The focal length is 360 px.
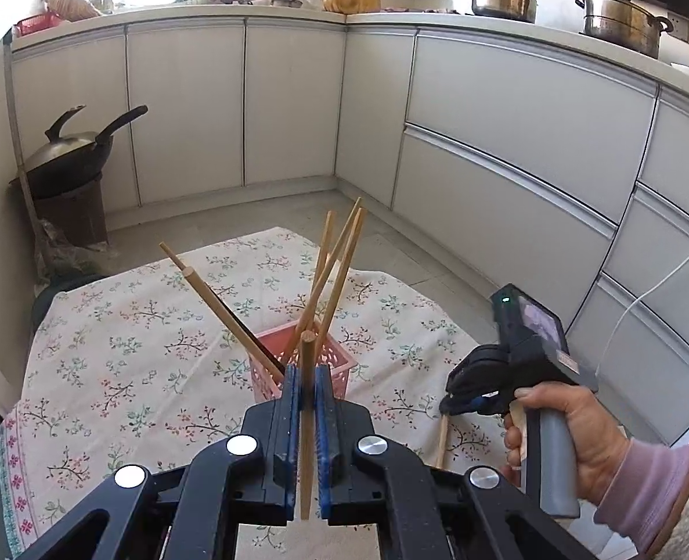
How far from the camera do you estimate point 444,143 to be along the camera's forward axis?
96.0 centimetres

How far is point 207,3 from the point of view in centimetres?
109.1

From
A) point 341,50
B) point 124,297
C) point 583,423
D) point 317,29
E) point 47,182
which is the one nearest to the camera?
point 583,423

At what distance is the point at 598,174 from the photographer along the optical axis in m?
0.602

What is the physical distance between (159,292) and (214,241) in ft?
2.226

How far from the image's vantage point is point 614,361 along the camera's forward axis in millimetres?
647

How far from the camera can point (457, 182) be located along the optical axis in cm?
96.7

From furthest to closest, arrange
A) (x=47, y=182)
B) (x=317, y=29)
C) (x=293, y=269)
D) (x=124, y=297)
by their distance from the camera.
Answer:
(x=317, y=29), (x=47, y=182), (x=293, y=269), (x=124, y=297)

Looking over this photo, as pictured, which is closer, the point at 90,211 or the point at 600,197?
the point at 600,197

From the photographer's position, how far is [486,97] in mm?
785

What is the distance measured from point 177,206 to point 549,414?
1294 millimetres

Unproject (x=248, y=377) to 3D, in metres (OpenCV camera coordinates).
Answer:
(-0.110, 0.114, 0.395)

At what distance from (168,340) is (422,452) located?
0.331 m

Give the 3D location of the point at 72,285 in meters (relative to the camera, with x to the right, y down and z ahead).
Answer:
(-0.673, 0.010, 0.703)

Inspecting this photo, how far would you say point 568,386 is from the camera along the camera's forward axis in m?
0.217

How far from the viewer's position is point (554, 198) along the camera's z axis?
717mm

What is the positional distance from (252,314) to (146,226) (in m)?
0.919

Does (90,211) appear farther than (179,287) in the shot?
Yes

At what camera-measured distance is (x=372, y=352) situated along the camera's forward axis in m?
0.449

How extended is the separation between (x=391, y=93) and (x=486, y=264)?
63.1 centimetres

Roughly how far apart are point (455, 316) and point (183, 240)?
89.0 cm

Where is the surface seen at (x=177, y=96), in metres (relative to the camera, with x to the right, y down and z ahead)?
(-0.531, -0.609, 0.967)

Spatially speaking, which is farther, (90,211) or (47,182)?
(90,211)
